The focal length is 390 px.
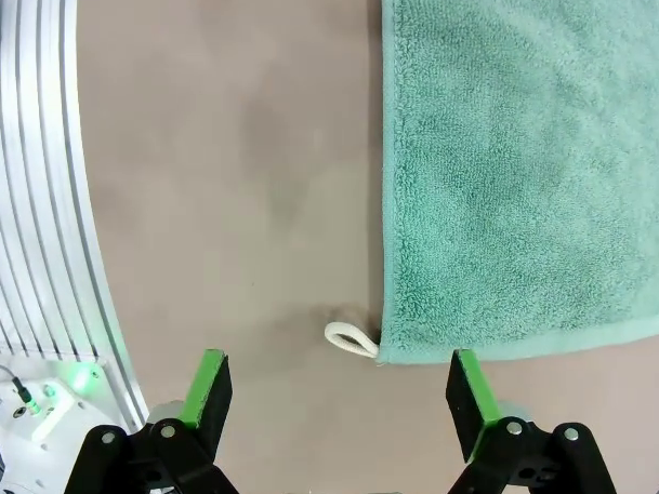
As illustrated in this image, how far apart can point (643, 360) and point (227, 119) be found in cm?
33.3

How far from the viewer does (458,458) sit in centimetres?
24.8

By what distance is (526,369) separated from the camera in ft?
0.723

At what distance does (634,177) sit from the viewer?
178 mm

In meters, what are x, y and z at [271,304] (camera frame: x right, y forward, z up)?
(-0.030, 0.199, -0.030)

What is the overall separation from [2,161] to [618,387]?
1.984 ft

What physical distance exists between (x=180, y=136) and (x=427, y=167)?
0.381ft

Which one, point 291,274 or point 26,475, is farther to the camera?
point 26,475

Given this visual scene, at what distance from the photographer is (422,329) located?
0.204 metres

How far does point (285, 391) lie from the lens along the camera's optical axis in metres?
0.219

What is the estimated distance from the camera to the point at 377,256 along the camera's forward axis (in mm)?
192

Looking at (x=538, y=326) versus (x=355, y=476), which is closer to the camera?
(x=538, y=326)

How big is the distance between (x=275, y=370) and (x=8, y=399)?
16.63 inches

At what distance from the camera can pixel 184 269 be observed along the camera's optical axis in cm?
19.1

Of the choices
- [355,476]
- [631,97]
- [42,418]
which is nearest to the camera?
[631,97]

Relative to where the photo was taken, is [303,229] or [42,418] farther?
[42,418]

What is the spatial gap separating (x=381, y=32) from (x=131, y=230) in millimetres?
154

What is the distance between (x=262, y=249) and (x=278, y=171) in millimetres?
39

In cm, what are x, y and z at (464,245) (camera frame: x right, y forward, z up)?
(6.8, 18.9, 0.1)

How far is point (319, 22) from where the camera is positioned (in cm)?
15.3

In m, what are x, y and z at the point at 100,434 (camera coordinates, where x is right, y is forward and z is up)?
(-0.061, 0.082, -0.049)

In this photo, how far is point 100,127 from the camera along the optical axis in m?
0.164

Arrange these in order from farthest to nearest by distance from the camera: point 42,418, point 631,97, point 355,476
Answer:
point 42,418, point 355,476, point 631,97
